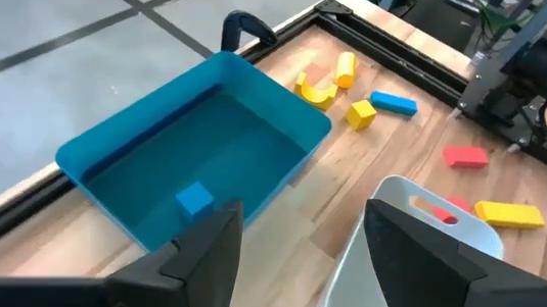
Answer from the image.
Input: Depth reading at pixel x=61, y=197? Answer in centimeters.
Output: Approx. 36.0 cm.
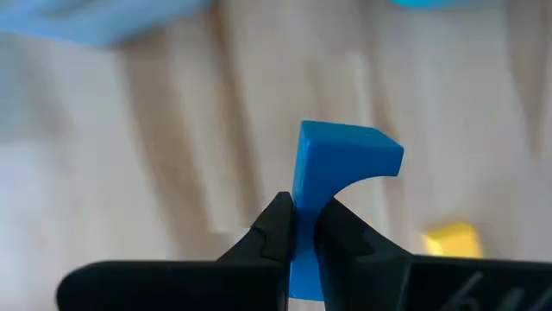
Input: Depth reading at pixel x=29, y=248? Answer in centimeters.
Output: Approx. 23.2 cm.
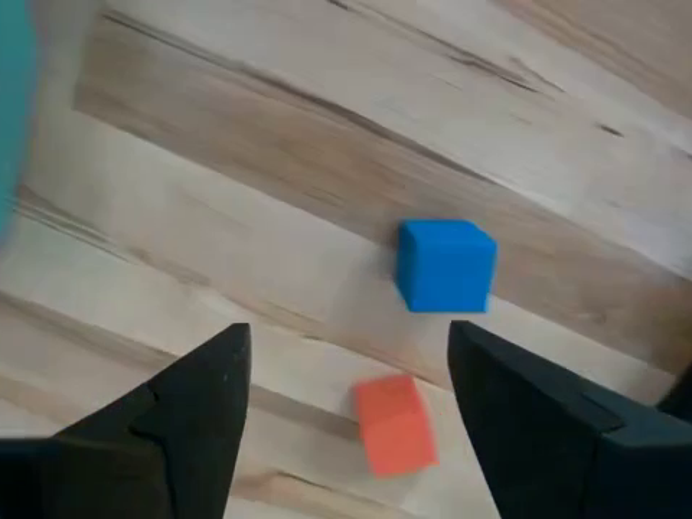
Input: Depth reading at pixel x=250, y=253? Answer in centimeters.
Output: Approx. 19.9 cm.
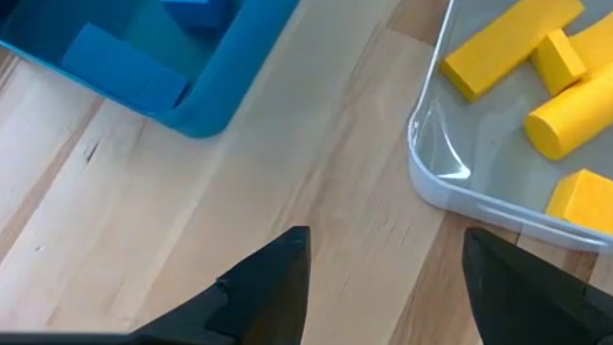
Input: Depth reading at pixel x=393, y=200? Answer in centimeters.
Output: Approx. 25.6 cm.
